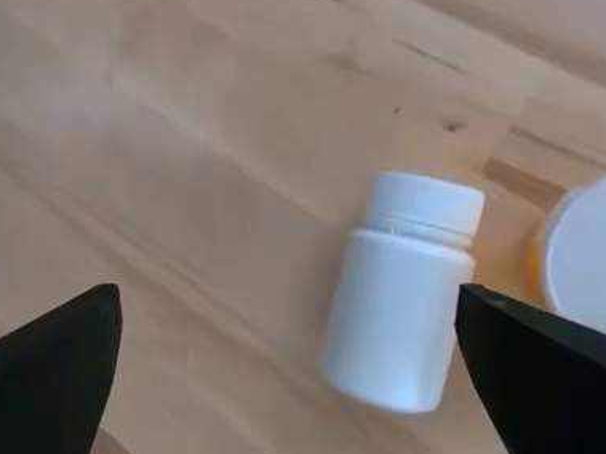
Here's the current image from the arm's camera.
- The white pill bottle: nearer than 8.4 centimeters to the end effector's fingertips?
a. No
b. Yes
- b
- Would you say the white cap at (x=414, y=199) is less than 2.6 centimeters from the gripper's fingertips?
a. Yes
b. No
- b
